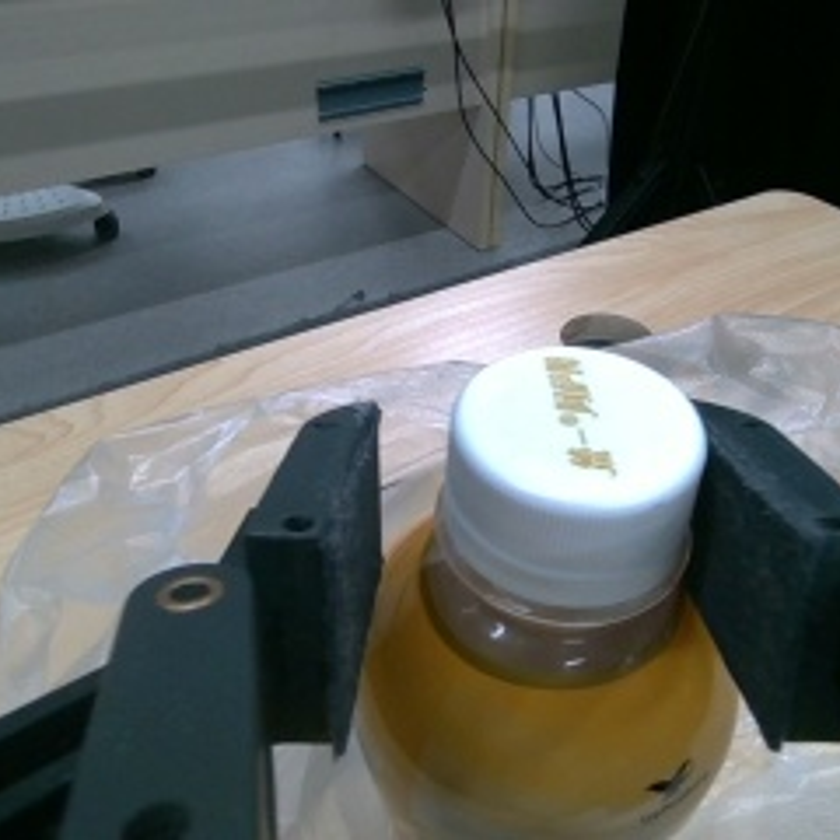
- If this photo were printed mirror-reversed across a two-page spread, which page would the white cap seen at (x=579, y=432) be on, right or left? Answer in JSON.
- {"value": "left"}
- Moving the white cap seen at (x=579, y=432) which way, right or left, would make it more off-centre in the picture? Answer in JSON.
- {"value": "right"}
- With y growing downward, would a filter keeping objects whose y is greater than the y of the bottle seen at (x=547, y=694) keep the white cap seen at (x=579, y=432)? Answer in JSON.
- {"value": "no"}
